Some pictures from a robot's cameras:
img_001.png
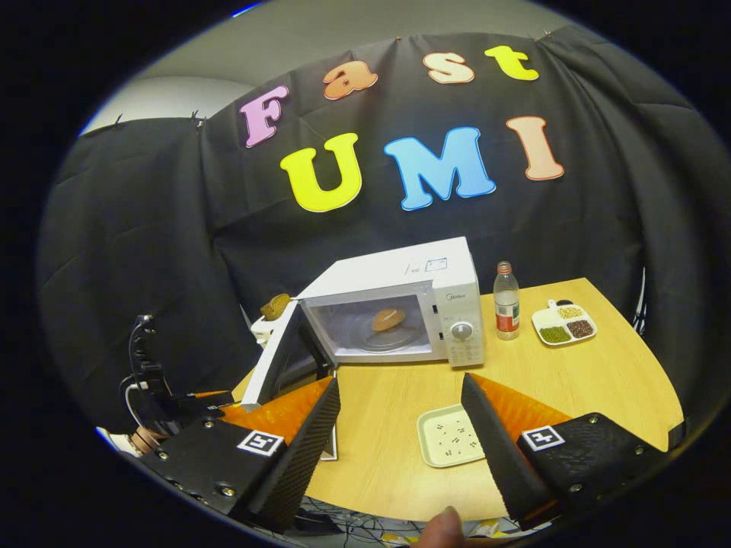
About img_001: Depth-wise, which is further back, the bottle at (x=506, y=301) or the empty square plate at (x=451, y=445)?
the bottle

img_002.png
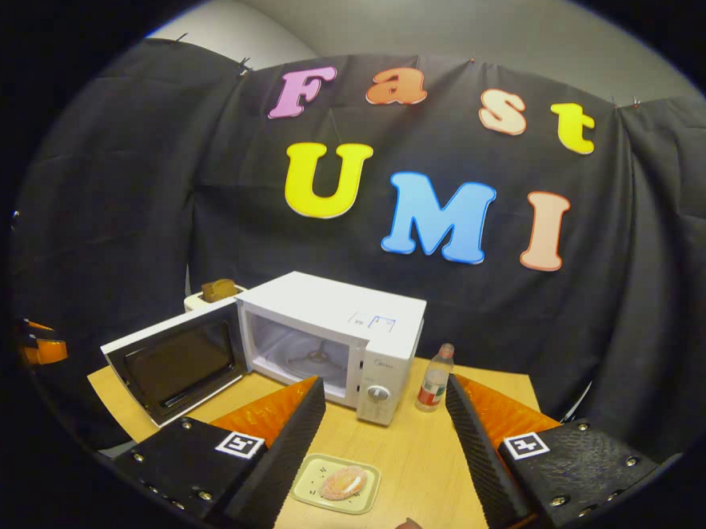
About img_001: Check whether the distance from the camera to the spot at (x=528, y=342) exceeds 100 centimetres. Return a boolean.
false

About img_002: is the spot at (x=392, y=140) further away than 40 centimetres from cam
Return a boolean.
true

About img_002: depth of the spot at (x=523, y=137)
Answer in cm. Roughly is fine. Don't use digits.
sixty-three centimetres

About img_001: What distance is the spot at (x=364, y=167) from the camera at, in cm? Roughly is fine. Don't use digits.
seventy-seven centimetres

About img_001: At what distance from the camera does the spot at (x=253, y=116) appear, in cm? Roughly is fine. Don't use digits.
seventy-eight centimetres

